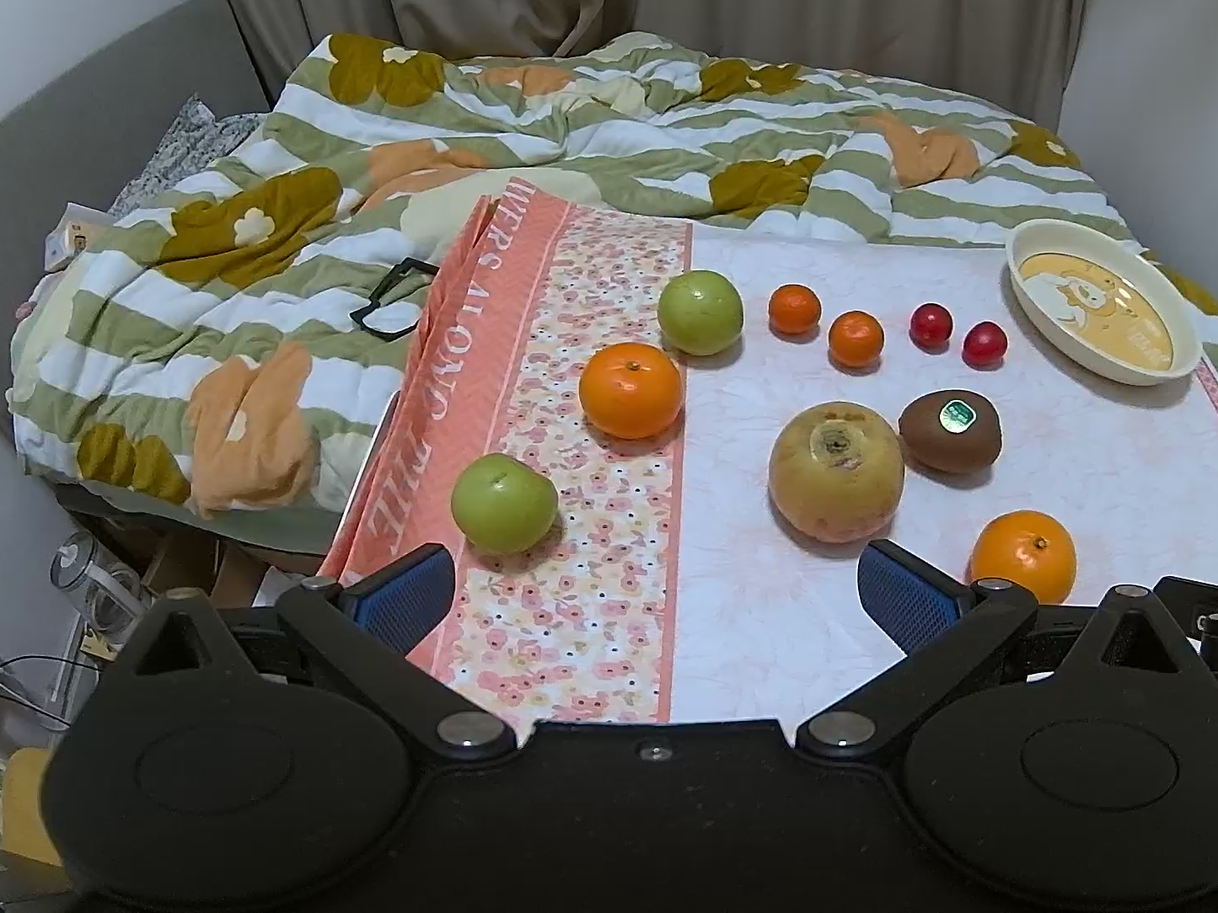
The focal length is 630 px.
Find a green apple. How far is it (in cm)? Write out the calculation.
Pixel: (504, 504)
Opposite edges: (457, 480), (544, 532)
Apparent size = sqrt((544 - 457)^2 + (532 - 480)^2) = 101 px
Physical size: about 5.0 cm
Depth = focal length * physical size / apparent size = 630 * 5.0 / 101 = 31.2 cm
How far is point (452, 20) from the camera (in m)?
1.213
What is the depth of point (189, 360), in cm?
68.6
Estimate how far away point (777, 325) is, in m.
0.419
